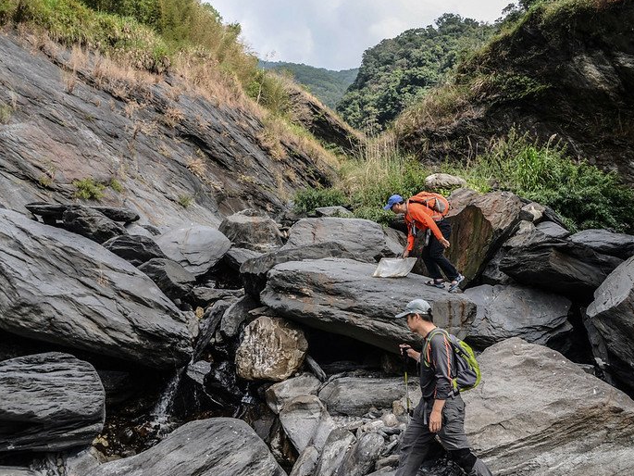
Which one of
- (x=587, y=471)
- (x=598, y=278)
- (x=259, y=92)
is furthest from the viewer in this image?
(x=259, y=92)

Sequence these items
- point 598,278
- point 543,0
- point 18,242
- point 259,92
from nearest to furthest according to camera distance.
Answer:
point 18,242 → point 598,278 → point 543,0 → point 259,92

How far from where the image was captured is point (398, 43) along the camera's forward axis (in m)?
39.2

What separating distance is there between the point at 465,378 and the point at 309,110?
76.1 ft

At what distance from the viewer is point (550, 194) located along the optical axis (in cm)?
909

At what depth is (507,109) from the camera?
13.0m

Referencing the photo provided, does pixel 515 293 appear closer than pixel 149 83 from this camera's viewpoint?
Yes

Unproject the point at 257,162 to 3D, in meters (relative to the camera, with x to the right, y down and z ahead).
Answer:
(-1.89, -2.40, 14.86)

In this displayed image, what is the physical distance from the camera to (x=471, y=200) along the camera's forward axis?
25.1ft

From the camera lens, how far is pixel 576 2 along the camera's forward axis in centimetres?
1110

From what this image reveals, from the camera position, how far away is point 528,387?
430 cm

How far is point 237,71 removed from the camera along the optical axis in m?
19.9

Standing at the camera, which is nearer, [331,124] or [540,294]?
[540,294]

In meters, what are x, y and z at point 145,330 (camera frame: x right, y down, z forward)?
(-1.93, 1.04, 5.27)

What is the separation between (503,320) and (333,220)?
11.8ft

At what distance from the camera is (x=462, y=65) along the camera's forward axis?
14.9m

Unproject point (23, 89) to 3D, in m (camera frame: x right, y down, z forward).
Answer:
(-6.11, -3.09, 9.72)

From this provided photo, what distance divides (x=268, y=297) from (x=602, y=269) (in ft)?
15.3

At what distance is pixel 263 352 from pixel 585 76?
1020cm

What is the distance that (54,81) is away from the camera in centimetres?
1083

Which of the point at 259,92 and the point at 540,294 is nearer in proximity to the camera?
the point at 540,294

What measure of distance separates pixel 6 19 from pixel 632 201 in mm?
14578

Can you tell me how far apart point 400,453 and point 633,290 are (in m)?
3.50
